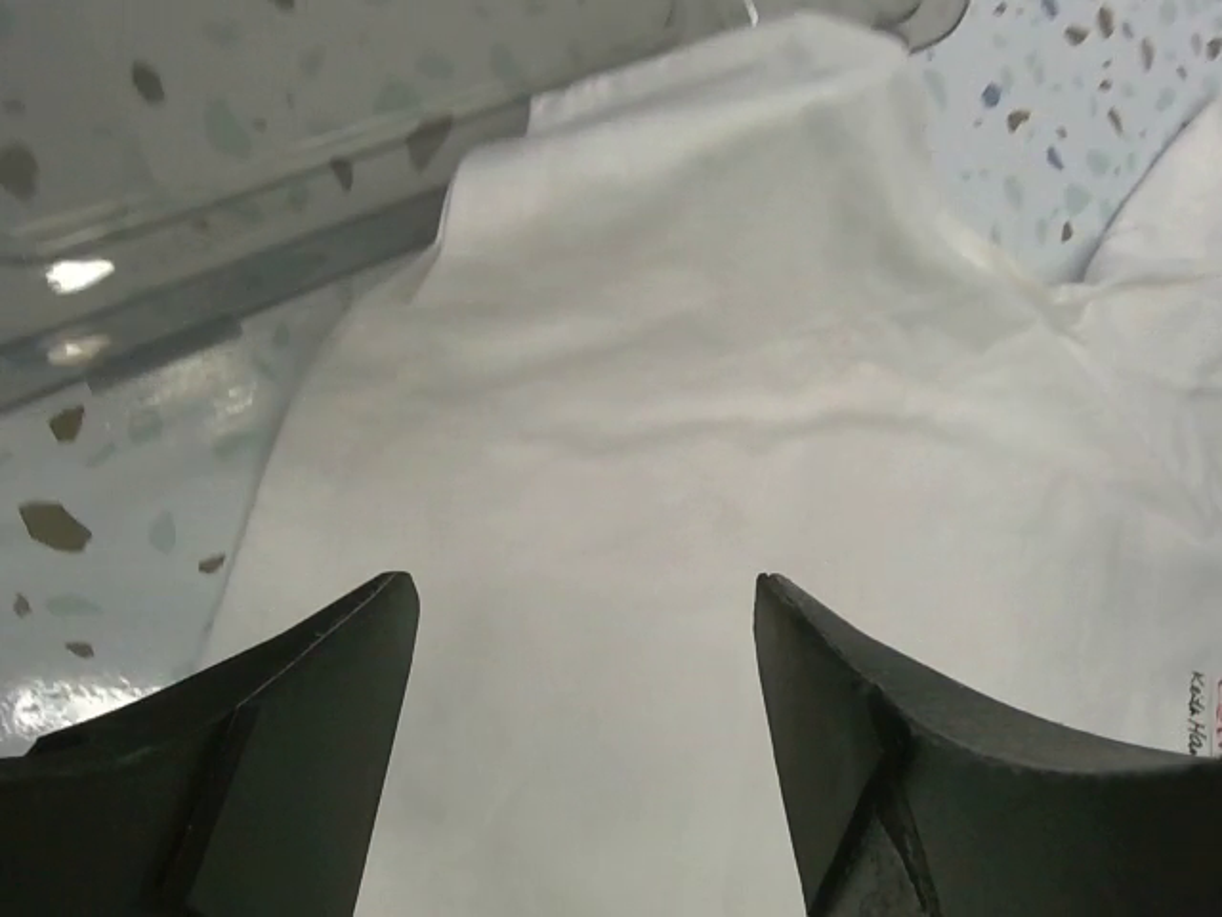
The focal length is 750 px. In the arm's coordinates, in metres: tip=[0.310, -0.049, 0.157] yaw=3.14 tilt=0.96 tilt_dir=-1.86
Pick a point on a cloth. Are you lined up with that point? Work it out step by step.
Cloth: pixel (707, 348)
Going straight down, the gripper lands at: (453, 552)
Offset right in the picture ~ 0.110 m
Offset up in the picture ~ 0.088 m
Picture right, in the arm's axes = (cos(yaw), sin(yaw)) = (cos(3.14), sin(3.14)) = (-1.000, 0.002)
Picture up, in the arm's axes = (-sin(yaw), cos(yaw)) = (-0.002, -1.000)
Move = offset right * picture right + offset up * picture up = 0.110 * (-1.000, 0.002) + 0.088 * (-0.002, -1.000) = (-0.110, -0.088) m
Goal = tip + move = (0.310, -0.049) + (-0.110, -0.088) = (0.200, -0.137) m
Length of the move = sqrt((-0.110)**2 + (-0.088)**2) = 0.141 m
Lined up (within 0.02 m)? 0.141 >= 0.02, so no
